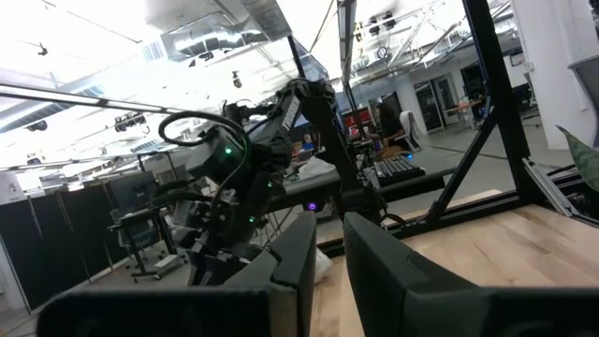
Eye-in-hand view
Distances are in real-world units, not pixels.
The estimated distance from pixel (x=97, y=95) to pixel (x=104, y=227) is 1856 millimetres.
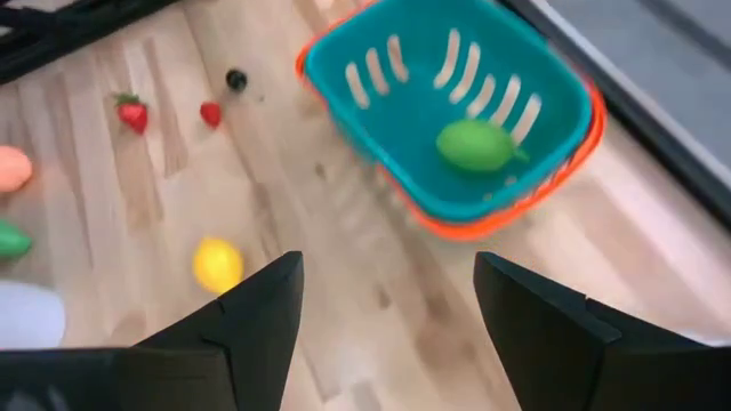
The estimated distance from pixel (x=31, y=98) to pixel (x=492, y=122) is 599 millimetres.
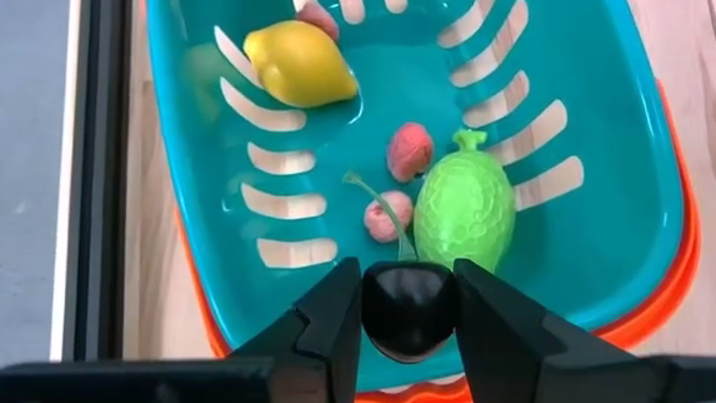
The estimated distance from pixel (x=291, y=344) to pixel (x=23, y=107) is 1588 millimetres.
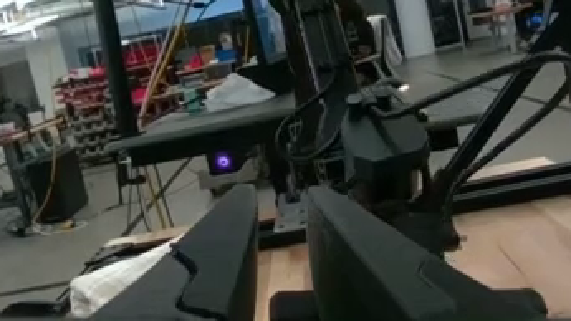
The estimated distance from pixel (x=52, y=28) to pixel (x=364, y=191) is 5311 millimetres.
